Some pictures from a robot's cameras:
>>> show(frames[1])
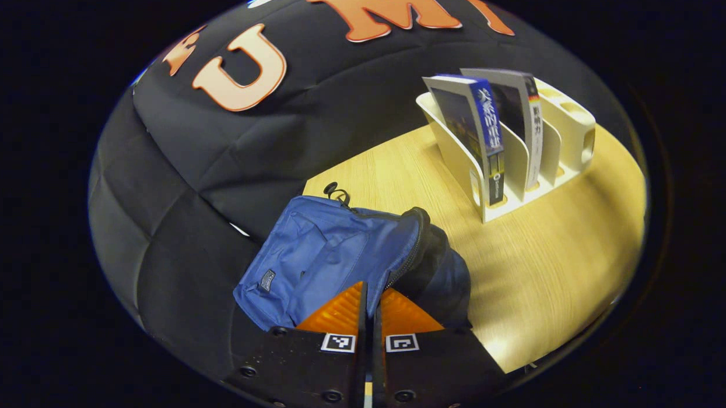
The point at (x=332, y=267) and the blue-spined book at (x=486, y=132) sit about 12.0 in from each other.
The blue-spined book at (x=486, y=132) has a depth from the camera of 7.1 in.
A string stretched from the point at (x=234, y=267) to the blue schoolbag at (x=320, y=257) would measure 24.0 in.
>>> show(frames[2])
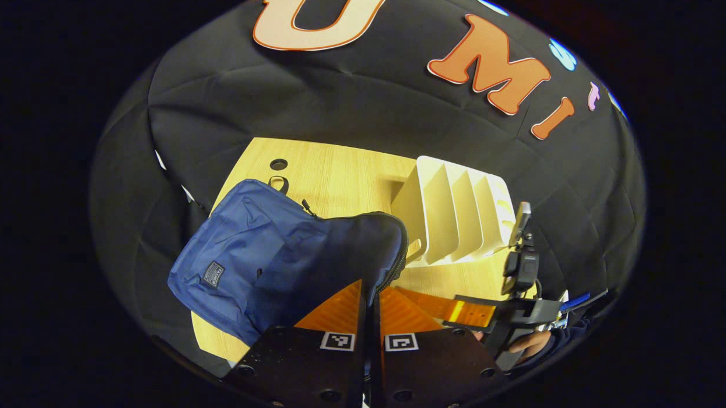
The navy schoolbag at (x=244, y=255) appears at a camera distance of 10.5 in.
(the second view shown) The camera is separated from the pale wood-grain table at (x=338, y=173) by 22.6 in.
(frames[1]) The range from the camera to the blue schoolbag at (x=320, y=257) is 11.4 in.
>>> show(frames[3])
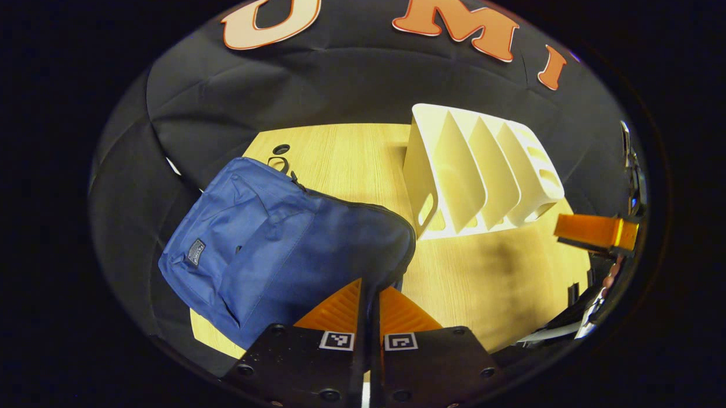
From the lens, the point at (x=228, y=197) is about 11.0 in away.
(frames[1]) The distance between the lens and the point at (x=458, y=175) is 12.7 in.
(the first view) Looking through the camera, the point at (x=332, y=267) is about 10.4 in away.
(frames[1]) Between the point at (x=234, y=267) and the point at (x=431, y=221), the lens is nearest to the point at (x=431, y=221).
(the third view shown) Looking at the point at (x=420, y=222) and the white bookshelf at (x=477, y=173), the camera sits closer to the white bookshelf at (x=477, y=173).
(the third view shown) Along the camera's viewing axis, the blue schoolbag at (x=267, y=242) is 9.9 in out.
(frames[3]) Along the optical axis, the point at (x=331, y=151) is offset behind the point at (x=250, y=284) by 11.9 in.
